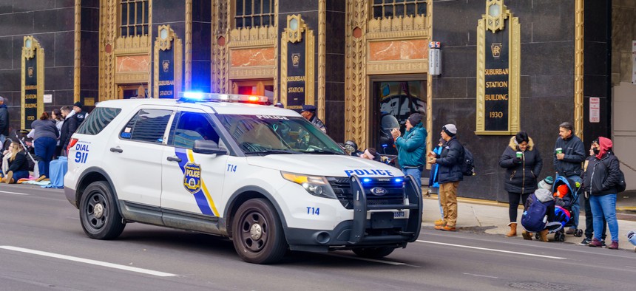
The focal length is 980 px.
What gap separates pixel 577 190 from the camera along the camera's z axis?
15.5 metres

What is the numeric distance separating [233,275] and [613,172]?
22.2 feet

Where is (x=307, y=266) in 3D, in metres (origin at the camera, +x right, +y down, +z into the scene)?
(-0.12, 1.31, 10.52)

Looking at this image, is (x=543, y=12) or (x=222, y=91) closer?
(x=543, y=12)

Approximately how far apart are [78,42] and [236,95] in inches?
708

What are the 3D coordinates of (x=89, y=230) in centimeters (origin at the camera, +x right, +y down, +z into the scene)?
(-289, 107, 1242)

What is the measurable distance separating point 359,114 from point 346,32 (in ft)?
6.48

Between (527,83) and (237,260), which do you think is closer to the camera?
(237,260)

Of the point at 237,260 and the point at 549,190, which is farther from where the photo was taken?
the point at 549,190

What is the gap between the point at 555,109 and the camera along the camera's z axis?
18.9 m

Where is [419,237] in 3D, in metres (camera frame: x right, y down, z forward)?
(1.49, 1.35, 14.38)

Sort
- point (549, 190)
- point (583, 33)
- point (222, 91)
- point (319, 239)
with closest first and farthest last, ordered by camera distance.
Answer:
point (319, 239) < point (549, 190) < point (583, 33) < point (222, 91)

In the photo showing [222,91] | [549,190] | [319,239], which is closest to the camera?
[319,239]

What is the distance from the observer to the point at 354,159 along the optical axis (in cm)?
1109

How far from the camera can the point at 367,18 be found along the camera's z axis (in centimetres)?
2309

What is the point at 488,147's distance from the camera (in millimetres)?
19938

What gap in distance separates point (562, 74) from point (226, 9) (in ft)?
33.9

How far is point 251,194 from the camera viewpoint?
1056 centimetres

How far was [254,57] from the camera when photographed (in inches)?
993

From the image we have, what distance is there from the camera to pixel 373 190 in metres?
10.3

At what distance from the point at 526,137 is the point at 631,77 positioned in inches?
256

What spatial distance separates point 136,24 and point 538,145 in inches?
545

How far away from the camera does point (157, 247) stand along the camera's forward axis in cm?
1188
